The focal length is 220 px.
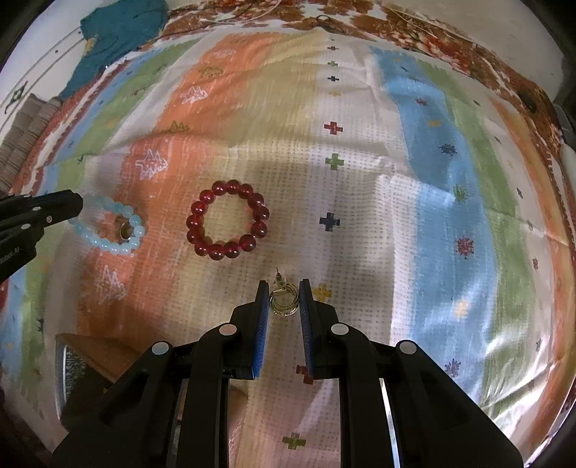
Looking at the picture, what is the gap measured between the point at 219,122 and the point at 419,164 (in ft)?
0.730

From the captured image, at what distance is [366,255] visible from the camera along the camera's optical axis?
16.2 cm

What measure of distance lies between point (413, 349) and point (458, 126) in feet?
1.126

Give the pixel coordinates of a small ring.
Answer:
(125,229)

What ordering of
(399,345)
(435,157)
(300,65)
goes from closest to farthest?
(399,345) < (435,157) < (300,65)

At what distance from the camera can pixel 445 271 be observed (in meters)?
0.157

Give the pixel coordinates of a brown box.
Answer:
(90, 355)

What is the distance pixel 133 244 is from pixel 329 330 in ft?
0.620

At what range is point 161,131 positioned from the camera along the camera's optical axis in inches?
8.83

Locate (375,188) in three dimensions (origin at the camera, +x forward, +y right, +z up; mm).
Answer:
(177, 76, 40)

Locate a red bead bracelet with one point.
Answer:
(227, 219)

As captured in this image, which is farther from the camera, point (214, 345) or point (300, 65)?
point (300, 65)

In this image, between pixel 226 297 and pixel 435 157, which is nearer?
pixel 226 297

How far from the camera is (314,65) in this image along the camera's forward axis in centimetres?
26.5

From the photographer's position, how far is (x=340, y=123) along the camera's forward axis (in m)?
0.213

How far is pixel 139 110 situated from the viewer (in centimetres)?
24.1

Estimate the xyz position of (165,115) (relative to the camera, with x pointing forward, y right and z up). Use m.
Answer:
(0.235, -0.166, 0.163)

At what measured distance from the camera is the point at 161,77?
0.272 metres

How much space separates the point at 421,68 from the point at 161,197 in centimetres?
51.3

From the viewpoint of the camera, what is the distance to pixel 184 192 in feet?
0.629

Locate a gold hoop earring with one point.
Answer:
[284,303]
